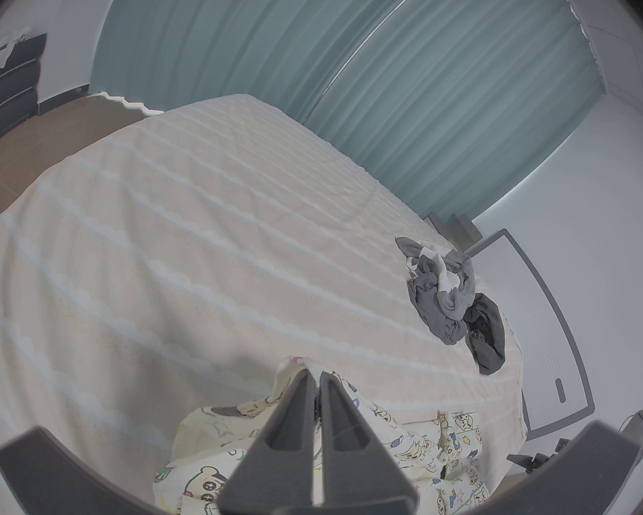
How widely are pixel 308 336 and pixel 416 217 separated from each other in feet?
3.930

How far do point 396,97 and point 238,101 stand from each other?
919 millimetres

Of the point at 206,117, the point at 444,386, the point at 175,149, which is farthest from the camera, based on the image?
the point at 206,117

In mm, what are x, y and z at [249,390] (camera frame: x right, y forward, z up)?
(-72, 170, -133)

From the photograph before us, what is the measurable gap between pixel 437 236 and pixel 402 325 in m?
1.101

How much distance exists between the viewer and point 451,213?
1658 mm

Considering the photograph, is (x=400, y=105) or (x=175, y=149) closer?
(x=175, y=149)

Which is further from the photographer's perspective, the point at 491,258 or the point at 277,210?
the point at 491,258

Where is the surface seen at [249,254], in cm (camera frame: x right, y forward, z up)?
(-10.2, 27.5, 0.4)

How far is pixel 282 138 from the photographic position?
0.648 metres

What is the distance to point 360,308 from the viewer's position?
0.351 meters

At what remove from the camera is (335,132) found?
1.179m

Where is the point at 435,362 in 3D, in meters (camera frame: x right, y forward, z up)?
(0.267, 0.395, -0.241)

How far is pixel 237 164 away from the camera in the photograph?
0.394m

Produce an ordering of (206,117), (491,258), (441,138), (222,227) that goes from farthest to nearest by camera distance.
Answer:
(491,258) → (441,138) → (206,117) → (222,227)

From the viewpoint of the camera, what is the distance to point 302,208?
0.432 m

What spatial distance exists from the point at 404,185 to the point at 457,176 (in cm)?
46.0

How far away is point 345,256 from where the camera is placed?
1.380 ft

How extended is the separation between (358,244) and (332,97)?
1.061 meters

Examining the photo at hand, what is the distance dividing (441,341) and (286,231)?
1.609 feet

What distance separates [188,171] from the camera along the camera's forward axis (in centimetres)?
29.6

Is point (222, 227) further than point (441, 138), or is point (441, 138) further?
point (441, 138)

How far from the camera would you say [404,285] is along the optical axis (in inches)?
20.15
